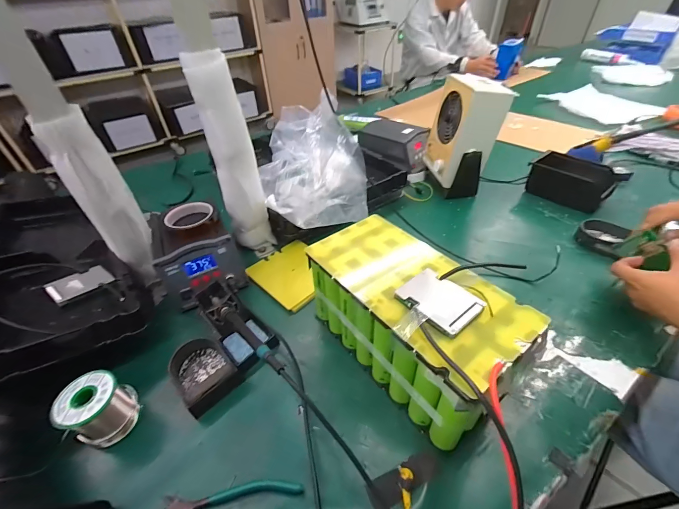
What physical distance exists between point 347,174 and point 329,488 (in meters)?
0.528

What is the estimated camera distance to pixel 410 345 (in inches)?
12.53

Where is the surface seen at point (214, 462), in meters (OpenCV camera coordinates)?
(-0.155, 0.258, 0.389)

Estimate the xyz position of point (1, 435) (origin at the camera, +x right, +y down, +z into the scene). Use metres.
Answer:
(-0.390, 0.209, 0.362)

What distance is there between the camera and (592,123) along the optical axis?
1.117 metres

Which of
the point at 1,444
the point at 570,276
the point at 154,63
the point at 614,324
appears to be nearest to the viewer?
the point at 1,444

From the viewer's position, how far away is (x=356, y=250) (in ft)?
1.437

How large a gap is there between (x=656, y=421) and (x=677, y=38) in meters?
1.890

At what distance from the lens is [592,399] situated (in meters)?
0.404

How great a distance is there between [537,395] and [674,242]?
0.318m

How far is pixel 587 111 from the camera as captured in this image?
118.7 centimetres

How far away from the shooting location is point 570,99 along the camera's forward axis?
1.218m

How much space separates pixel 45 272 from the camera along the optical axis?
0.538 meters

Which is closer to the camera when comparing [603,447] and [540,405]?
[540,405]

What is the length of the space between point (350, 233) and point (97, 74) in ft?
8.517

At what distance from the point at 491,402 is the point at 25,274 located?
685 millimetres

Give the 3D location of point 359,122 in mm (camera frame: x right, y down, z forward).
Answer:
(70, -460, 1090)

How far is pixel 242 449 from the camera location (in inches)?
15.74

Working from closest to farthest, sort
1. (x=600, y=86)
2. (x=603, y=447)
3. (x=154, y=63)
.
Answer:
(x=603, y=447)
(x=600, y=86)
(x=154, y=63)

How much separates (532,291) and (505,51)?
142.9 cm

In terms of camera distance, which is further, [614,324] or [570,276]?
[570,276]

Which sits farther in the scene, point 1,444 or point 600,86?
point 600,86

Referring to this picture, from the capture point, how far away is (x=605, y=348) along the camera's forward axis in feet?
1.502
